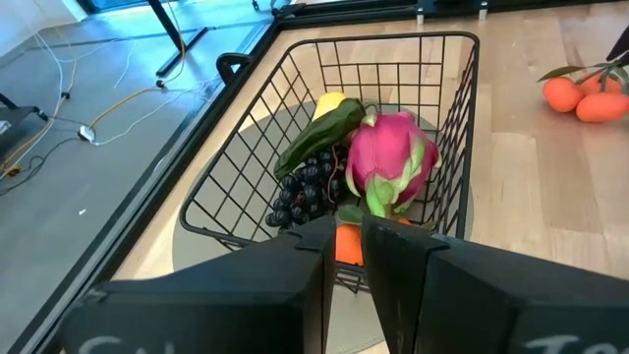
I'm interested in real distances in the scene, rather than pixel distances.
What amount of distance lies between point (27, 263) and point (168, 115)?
3.661ft

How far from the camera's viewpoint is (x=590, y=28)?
0.53m

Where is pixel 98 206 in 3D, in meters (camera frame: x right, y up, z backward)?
(-1.189, -0.148, -1.717)

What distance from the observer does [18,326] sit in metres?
1.34

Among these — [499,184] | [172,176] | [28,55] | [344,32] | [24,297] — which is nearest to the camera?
[499,184]

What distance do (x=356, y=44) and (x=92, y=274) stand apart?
0.62m

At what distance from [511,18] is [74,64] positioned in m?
3.94

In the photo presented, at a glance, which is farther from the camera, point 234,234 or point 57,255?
point 57,255

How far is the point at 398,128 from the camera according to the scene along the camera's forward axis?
31.1cm

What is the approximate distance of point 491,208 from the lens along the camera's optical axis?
0.35 metres

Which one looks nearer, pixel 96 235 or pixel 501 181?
pixel 501 181

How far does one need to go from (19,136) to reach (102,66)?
954 millimetres

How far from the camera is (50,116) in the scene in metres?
2.58

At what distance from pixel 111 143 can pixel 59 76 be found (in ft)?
5.48

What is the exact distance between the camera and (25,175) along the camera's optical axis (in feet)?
6.89

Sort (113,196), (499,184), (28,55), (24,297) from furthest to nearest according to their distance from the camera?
1. (28,55)
2. (113,196)
3. (24,297)
4. (499,184)

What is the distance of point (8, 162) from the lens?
7.469ft

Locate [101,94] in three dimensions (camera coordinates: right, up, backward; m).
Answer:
(-1.784, 0.703, -2.608)

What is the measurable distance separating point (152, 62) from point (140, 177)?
1481mm

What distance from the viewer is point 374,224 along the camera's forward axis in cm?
9.1

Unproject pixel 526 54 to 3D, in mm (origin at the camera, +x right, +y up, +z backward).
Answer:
(344, 206, -518)

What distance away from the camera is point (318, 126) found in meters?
0.37
